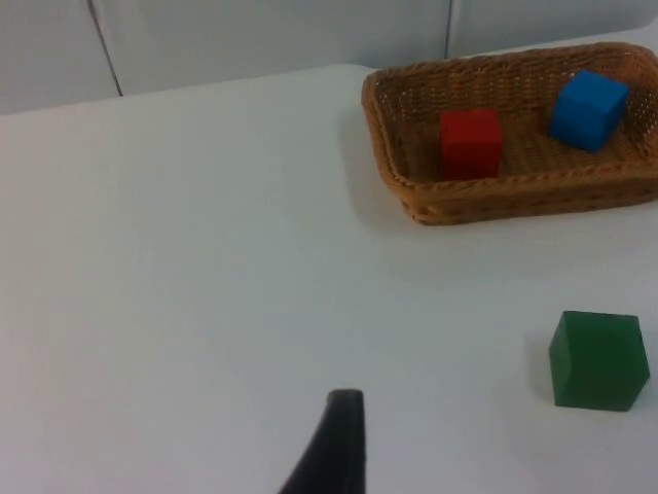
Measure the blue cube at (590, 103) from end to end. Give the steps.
Actual size ≈ 7.0 cm
Edges: (576, 147), (600, 75)
Size in the image = sqrt((600 - 576)^2 + (147 - 75)^2) = 76 px
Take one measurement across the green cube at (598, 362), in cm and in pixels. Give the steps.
Actual size ≈ 6.6 cm
Edges: (595, 409), (603, 314)
Size in the image = sqrt((603 - 595)^2 + (409 - 314)^2) = 95 px
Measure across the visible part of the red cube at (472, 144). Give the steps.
Actual size ≈ 5.2 cm
Edges: (441, 146), (502, 143)
Size in the image = sqrt((502 - 441)^2 + (146 - 143)^2) = 61 px
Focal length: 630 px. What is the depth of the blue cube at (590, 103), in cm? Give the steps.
Distance from the camera = focal length * actual size / size in the image = 630 * 7.0 / 76 = 58.0 cm
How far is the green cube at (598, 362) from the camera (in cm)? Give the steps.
Distance from the camera = focal length * actual size / size in the image = 630 * 6.6 / 95 = 43.8 cm
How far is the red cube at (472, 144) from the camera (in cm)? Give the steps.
Distance from the camera = focal length * actual size / size in the image = 630 * 5.2 / 61 = 53.7 cm
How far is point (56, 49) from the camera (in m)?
0.675
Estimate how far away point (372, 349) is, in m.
0.484
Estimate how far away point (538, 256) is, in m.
0.541
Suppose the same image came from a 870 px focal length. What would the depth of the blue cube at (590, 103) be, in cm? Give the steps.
Distance from the camera = focal length * actual size / size in the image = 870 * 7.0 / 76 = 80.1 cm
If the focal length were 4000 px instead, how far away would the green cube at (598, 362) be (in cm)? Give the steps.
Distance from the camera = focal length * actual size / size in the image = 4000 * 6.6 / 95 = 277.9 cm
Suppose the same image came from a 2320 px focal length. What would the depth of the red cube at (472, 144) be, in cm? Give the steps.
Distance from the camera = focal length * actual size / size in the image = 2320 * 5.2 / 61 = 197.8 cm
